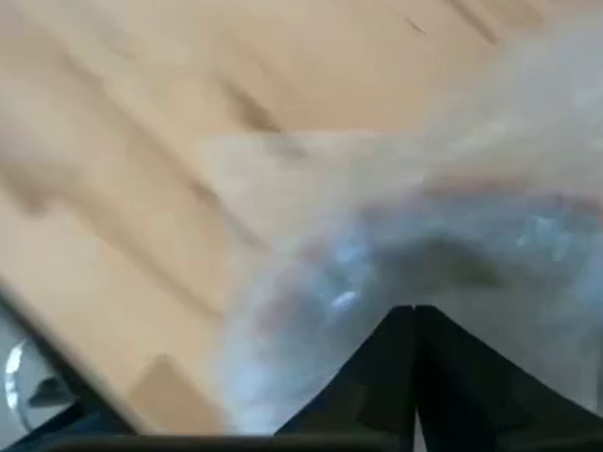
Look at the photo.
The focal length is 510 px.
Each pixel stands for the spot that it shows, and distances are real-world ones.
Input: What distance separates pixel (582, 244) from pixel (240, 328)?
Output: Approximately 15.1 centimeters.
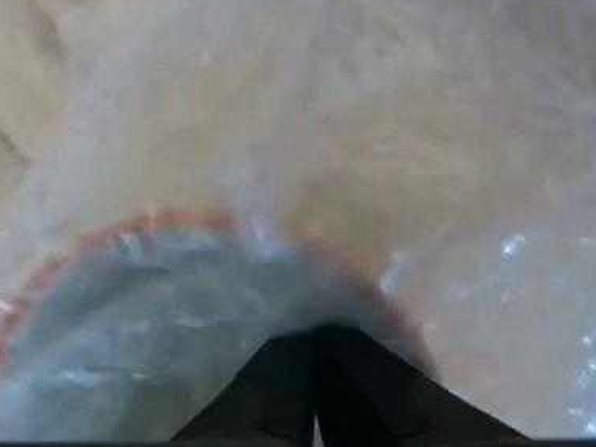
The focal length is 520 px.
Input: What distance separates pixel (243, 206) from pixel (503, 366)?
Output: Approximately 11.0 centimeters.
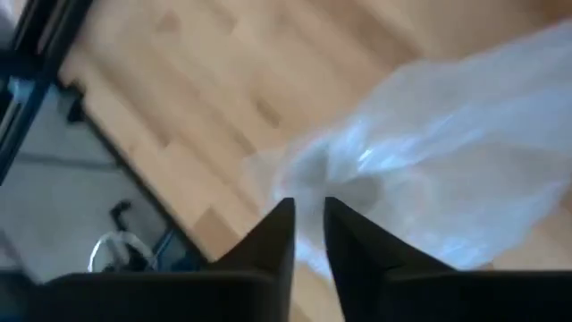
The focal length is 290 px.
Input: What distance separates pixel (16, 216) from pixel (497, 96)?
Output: Approximately 225.4 centimeters.
